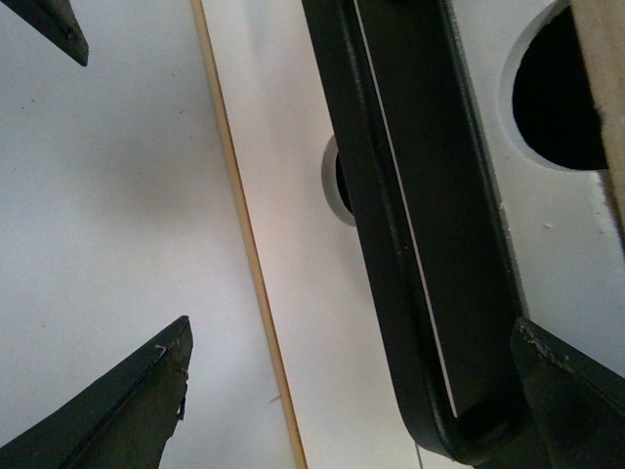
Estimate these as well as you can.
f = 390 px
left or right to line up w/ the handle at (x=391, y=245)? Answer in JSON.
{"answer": "right"}

